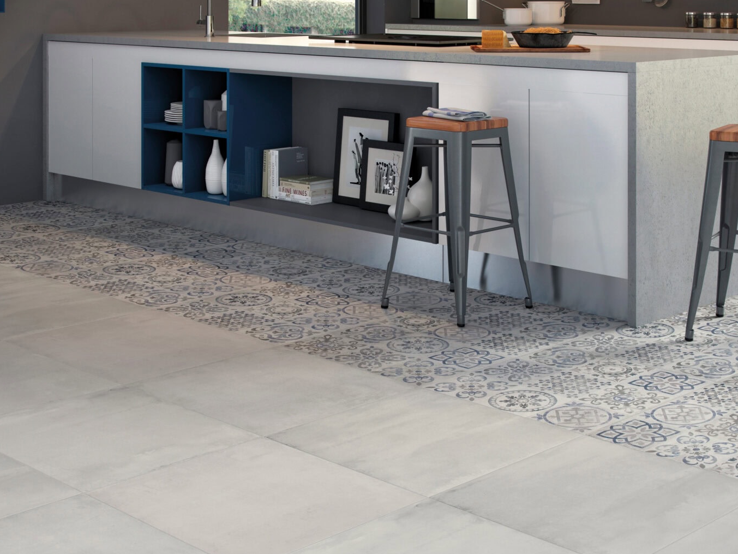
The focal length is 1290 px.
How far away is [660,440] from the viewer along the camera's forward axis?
3.30m

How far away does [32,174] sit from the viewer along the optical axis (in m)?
7.44

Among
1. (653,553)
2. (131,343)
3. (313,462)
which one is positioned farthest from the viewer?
(131,343)

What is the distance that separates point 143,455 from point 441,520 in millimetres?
846

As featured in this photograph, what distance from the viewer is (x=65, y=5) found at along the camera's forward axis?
740cm

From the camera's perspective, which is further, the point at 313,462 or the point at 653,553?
the point at 313,462

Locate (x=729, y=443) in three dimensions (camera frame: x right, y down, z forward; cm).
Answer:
(92, 42, 327)

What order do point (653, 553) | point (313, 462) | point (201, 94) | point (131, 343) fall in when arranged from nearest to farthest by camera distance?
point (653, 553), point (313, 462), point (131, 343), point (201, 94)

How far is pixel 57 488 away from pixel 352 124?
3.10 meters

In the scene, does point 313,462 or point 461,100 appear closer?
point 313,462

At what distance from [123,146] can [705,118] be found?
3243 millimetres

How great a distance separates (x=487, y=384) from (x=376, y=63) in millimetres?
1864

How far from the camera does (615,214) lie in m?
4.43

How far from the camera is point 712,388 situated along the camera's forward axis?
3748mm

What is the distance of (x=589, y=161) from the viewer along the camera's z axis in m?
4.48

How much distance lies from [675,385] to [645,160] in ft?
2.99

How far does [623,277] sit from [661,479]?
1.53 meters

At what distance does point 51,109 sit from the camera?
733 centimetres

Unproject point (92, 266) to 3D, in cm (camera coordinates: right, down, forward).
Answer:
(-120, -4, 559)

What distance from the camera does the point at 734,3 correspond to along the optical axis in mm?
8019

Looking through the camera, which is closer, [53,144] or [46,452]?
[46,452]

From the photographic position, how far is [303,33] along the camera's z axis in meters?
9.23

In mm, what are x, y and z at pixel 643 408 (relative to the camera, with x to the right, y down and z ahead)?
(760, 364, 3561)
